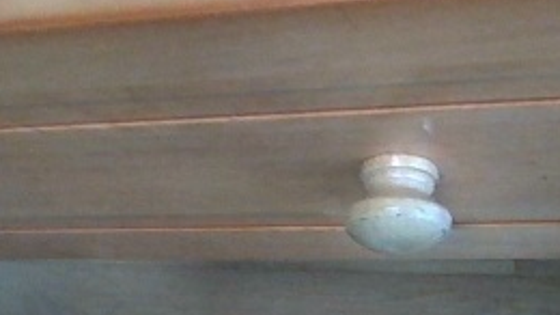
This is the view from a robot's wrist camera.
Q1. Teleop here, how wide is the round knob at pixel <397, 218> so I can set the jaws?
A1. About 1.8cm

